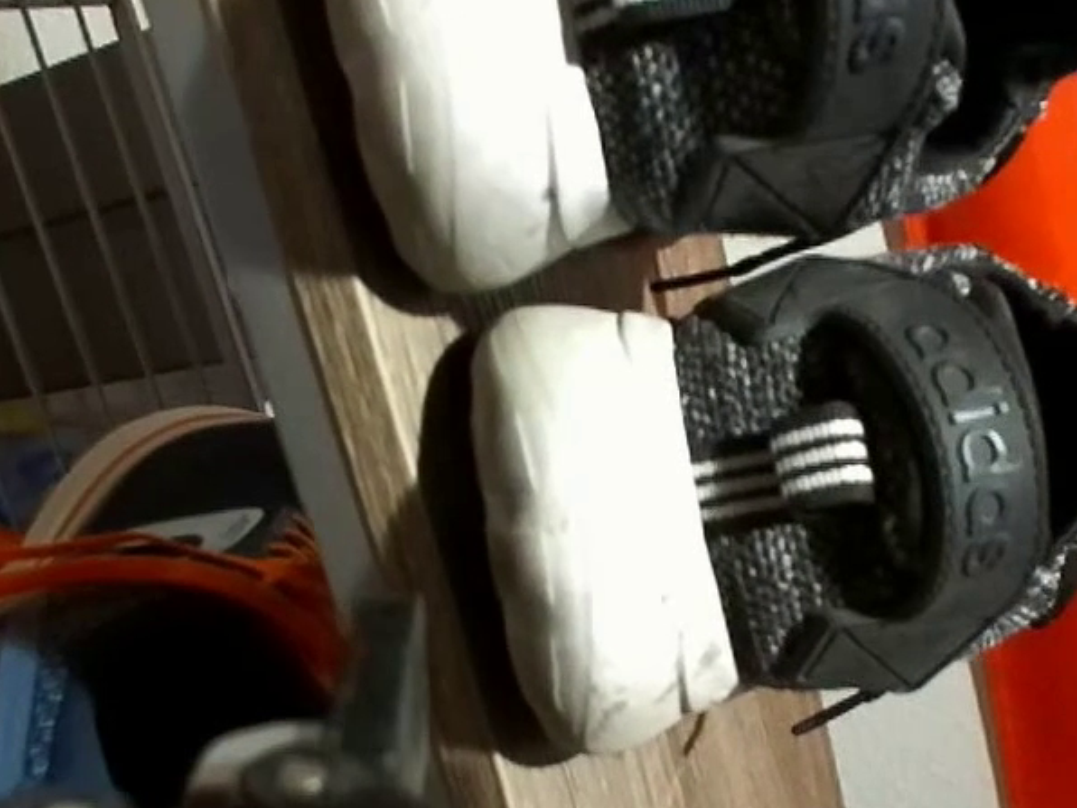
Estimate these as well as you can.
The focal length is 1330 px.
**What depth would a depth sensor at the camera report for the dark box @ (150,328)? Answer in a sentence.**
It's roughly 85.6 cm from the lens.

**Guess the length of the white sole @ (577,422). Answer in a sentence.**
I make the white sole @ (577,422) about 7.8 cm.

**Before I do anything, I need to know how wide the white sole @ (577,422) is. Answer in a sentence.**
I'd estimate 3.4 cm.

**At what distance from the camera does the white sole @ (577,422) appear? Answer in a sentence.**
It's 21.4 cm away.

